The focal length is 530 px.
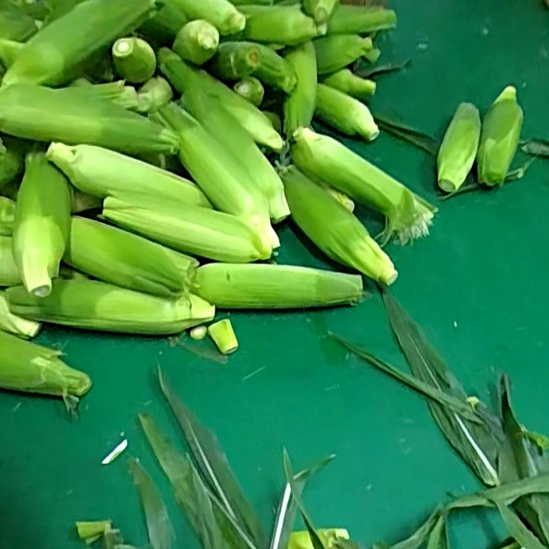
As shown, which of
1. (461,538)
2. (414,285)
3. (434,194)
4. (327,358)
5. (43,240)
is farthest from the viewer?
(434,194)

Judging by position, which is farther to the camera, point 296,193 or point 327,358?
point 296,193

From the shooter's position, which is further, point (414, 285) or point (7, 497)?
point (414, 285)

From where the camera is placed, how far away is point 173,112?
28.41 inches

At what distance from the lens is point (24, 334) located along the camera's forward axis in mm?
608

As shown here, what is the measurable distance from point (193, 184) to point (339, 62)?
44.3cm

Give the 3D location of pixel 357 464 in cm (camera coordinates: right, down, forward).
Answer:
(8.2, 18.7, 52.2)

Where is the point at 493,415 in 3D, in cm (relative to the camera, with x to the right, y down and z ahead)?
(22.7, 14.6, 55.2)

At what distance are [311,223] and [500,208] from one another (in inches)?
12.26

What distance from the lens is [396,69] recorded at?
1094 mm

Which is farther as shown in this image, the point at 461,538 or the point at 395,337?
the point at 395,337

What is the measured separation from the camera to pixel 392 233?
2.379ft

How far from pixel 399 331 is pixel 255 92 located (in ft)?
1.397

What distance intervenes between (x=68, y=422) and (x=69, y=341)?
0.102 m

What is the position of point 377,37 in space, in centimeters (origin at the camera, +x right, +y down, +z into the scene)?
(19.2, -44.1, 99.0)

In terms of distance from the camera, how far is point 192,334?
619 millimetres

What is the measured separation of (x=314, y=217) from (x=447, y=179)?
234mm

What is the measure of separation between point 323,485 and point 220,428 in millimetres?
117

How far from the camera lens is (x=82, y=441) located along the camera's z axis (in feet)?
1.762

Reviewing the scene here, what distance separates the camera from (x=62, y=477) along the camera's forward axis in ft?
1.691

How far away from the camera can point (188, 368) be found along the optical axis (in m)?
0.595

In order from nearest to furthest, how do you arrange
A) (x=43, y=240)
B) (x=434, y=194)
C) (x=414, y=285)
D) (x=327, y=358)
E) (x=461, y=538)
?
1. (x=461, y=538)
2. (x=43, y=240)
3. (x=327, y=358)
4. (x=414, y=285)
5. (x=434, y=194)

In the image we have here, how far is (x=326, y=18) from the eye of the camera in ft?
2.684
